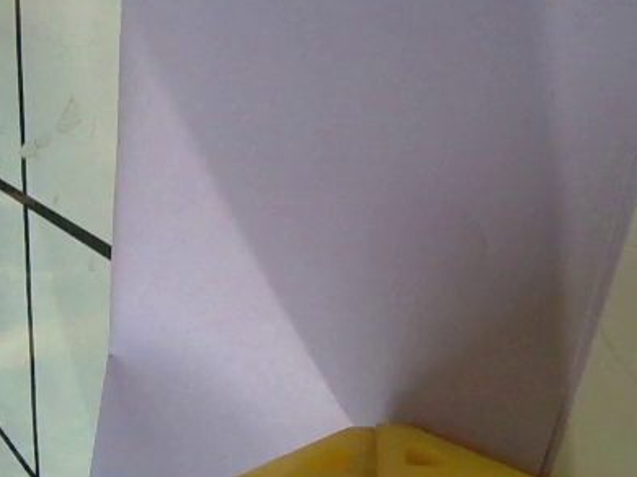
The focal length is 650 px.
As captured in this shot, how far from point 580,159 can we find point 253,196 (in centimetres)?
6.0

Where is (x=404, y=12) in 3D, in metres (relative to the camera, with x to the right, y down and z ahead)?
(0.011, -0.030, 0.083)

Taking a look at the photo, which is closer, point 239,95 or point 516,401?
point 516,401

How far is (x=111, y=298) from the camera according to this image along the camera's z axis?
163 millimetres

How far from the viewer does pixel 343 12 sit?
91 millimetres

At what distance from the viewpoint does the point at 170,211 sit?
0.442 feet

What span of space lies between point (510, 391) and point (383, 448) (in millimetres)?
17

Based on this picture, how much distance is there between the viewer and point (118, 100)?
14.5 centimetres

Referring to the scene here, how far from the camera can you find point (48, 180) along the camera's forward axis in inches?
7.30

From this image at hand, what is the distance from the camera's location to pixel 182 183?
0.427 ft

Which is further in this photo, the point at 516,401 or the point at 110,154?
the point at 110,154

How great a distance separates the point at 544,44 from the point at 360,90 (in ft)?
0.095

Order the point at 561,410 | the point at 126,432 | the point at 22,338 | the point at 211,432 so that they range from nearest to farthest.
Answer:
the point at 561,410
the point at 211,432
the point at 126,432
the point at 22,338

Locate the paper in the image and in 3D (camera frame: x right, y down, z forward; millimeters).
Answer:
(379, 120), at (9, -16, 89)

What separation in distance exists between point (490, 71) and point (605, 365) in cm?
3.6

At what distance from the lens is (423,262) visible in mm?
87

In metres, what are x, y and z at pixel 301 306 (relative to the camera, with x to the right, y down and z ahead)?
(-0.003, 0.011, 0.108)

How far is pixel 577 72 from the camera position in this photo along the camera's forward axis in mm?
67
